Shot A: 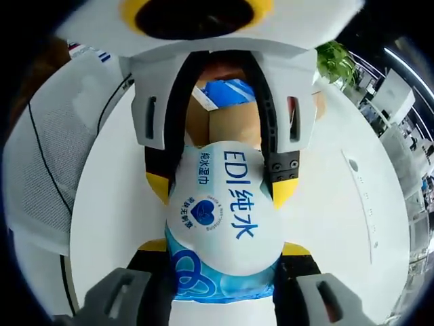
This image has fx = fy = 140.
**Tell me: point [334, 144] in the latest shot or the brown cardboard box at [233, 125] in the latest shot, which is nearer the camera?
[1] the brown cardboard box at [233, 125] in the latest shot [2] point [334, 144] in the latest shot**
1

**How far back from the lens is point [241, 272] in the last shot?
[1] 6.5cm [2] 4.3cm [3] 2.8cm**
1

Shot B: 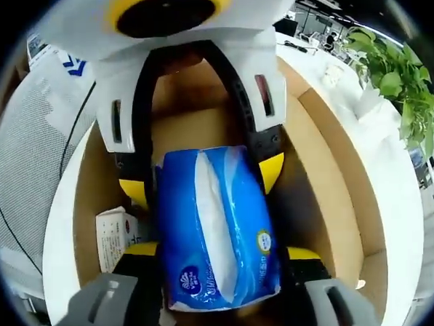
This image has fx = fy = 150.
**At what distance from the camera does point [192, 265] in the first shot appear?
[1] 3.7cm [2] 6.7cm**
2

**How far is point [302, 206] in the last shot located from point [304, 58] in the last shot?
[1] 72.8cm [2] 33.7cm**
1

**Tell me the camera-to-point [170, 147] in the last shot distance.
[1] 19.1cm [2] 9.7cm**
1

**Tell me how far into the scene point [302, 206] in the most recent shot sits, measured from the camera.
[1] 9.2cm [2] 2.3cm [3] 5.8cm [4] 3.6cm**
1

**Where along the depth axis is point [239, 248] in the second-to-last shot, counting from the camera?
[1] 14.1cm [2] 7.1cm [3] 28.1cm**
2

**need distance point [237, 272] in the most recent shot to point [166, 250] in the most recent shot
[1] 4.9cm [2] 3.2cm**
1

